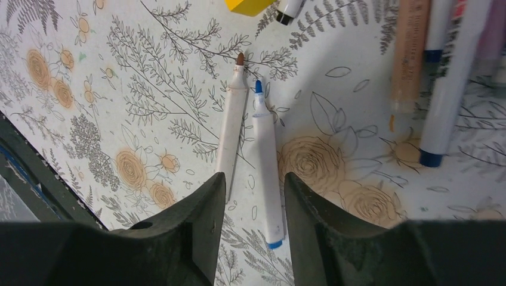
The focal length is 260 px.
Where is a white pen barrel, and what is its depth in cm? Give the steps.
Pixel: (268, 184)
Endpoints: (257, 180), (278, 178)
Size in the image = sqrt((278 - 257)^2 + (180 - 178)^2) = 21 px
Physical size: about 1.5 cm
Distance from the camera = focal length * physical size / size in the image = 260 * 1.5 / 21 = 18.6 cm
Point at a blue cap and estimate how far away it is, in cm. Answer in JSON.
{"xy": [431, 160], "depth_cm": 11.2}
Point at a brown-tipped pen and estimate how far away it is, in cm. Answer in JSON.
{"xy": [239, 62], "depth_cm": 14.9}
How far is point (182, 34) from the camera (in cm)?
16.9
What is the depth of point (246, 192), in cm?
18.5
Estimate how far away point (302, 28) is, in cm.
13.4
